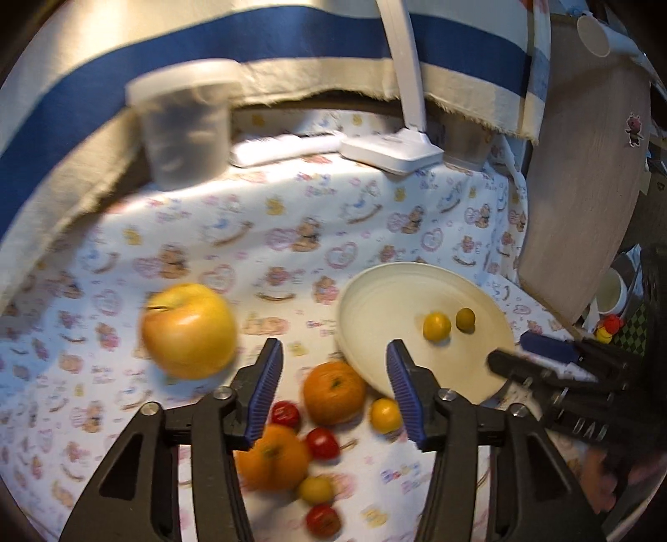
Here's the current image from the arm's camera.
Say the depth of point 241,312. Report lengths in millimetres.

260mm.

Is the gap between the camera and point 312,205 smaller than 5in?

No.

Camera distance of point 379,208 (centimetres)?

25.9cm.

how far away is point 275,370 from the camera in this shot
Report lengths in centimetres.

10.2cm.

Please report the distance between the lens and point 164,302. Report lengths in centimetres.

17.9cm.

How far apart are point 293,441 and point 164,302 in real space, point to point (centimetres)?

14.7cm.

